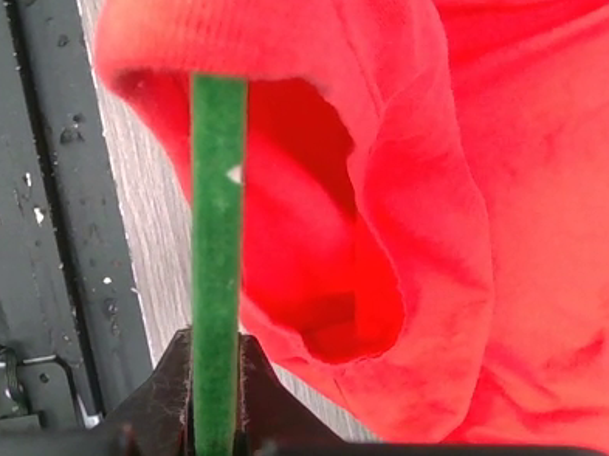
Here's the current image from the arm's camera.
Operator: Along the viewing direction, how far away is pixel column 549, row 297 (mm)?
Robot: approximately 384 mm
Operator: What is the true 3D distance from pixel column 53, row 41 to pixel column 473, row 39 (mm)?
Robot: approximately 250 mm
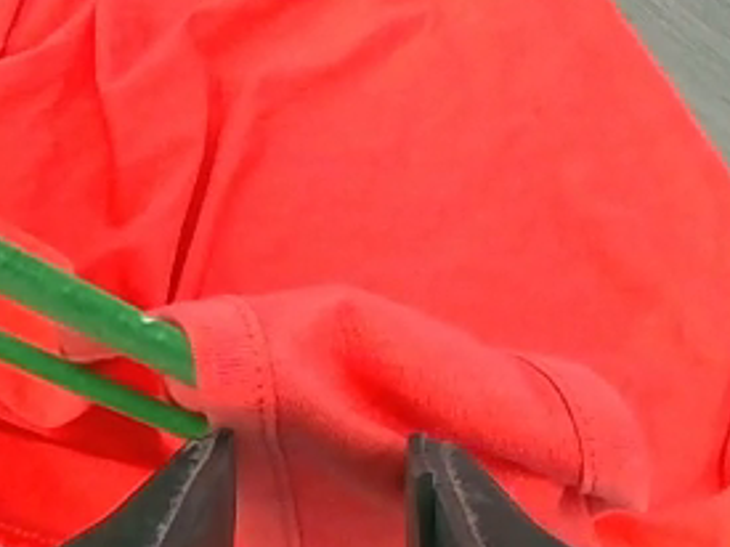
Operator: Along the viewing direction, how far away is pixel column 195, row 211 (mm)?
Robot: approximately 477 mm
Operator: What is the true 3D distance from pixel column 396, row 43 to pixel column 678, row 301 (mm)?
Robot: approximately 190 mm
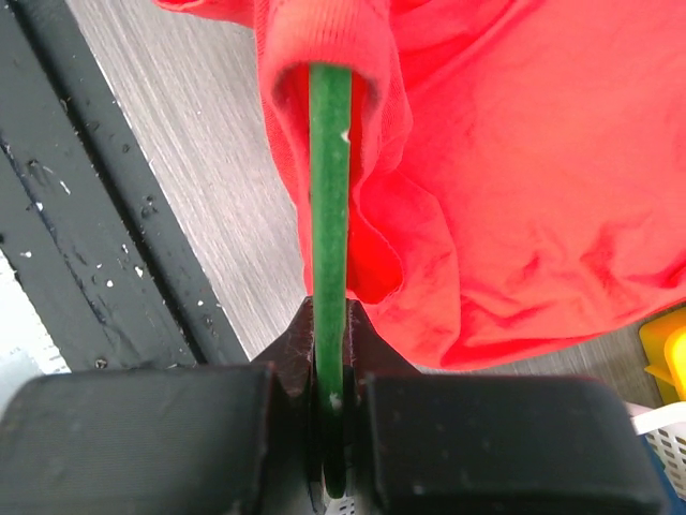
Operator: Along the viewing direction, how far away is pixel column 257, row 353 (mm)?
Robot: approximately 384 mm
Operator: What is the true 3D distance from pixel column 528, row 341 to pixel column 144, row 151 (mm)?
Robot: approximately 376 mm
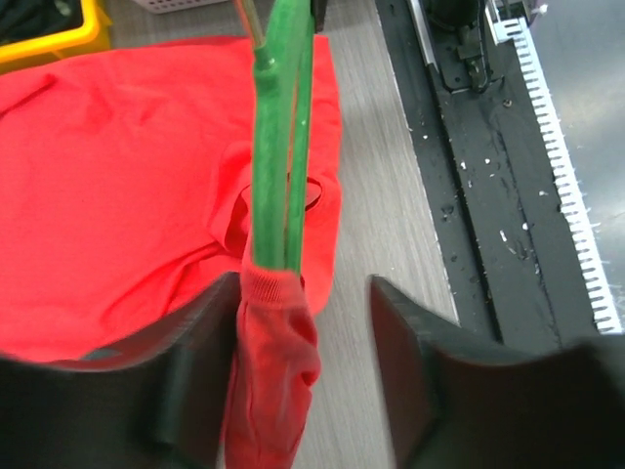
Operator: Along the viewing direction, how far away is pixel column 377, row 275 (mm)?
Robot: approximately 440 mm
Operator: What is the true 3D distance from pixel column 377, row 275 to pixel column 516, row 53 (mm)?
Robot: approximately 316 mm
